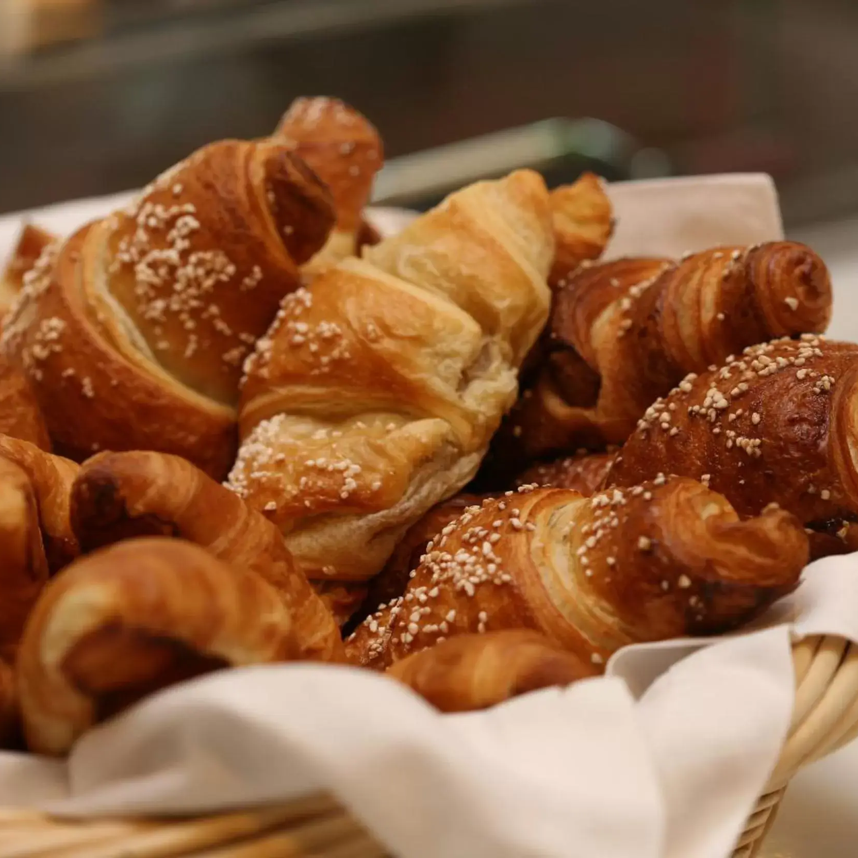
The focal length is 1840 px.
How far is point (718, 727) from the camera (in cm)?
43.2
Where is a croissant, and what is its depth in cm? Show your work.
Position in the image: (589, 570)
Edges: (354, 632), (806, 539)
Apparent size = √((806 - 354)² + (632 - 539)²) = 461 px
Physical size ≈ 12.0 cm
Depth = focal length · physical size / apparent size = 1840 · 12.0 / 461 = 47.9 cm
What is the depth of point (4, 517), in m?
0.442
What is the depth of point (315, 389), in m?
0.553
